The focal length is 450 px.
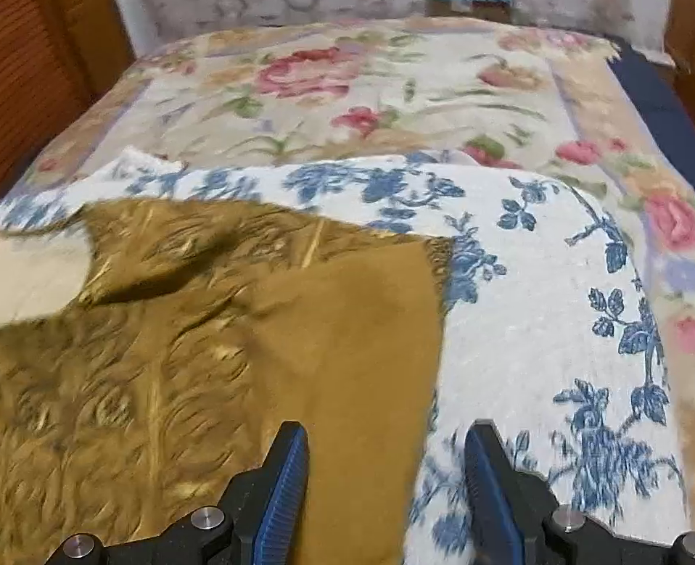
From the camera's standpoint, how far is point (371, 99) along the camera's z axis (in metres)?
0.812

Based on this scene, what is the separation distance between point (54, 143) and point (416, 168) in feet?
3.306

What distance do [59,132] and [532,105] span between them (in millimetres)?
1188

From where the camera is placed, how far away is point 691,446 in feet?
1.065

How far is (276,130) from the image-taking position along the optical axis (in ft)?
2.559

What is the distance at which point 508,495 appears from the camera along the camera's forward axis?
80 millimetres

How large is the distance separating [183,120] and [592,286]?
92.4 cm

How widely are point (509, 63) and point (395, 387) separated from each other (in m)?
0.976

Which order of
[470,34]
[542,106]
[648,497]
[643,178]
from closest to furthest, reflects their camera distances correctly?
[648,497] → [643,178] → [542,106] → [470,34]

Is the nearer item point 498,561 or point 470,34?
point 498,561

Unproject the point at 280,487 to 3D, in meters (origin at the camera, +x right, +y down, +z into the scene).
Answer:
(-0.015, 0.044, 0.089)

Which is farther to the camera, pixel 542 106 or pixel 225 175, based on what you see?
pixel 542 106

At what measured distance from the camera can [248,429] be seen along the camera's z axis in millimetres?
129

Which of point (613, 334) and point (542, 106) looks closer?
point (613, 334)

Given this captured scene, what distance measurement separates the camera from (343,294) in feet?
0.482

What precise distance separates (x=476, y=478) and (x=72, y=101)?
4.567 feet

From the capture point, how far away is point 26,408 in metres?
0.147

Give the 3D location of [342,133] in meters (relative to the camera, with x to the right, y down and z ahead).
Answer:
(-0.011, -0.256, 0.737)

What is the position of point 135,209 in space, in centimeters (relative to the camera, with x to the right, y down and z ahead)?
(-10.3, -3.7, 19.9)

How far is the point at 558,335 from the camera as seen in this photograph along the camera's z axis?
140 millimetres

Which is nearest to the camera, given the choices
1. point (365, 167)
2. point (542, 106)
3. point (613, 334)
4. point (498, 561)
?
point (498, 561)

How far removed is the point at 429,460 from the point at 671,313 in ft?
1.534

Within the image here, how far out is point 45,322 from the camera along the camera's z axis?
16.2cm
